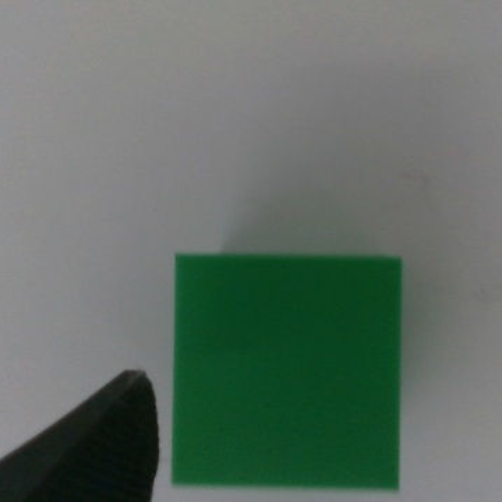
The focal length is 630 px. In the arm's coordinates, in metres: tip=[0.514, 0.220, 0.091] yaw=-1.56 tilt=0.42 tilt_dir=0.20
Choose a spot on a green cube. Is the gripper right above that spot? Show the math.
Green cube: pixel (287, 368)
Where the gripper would land: (352, 394)
Error right in the image ≈ -0.015 m
Error up in the image ≈ 0.006 m
Image right, in the arm's axes = (cos(yaw), sin(yaw)) = (cos(-1.56), sin(-1.56)) = (0.011, -1.000)
Image up, in the arm's axes = (-sin(yaw), cos(yaw)) = (1.000, 0.011)
Move = error right × image right + error up × image up = -0.015 × (0.011, -1.000) + 0.006 × (1.000, 0.011) = (0.006, 0.015) m
New position = tip + move = (0.514, 0.220) + (0.006, 0.015) = (0.520, 0.235) m
Length of the move = √(0.006² + 0.015²) = 0.016 m
Lined up (within 0.02 m)? 0.016 < 0.02, so yes
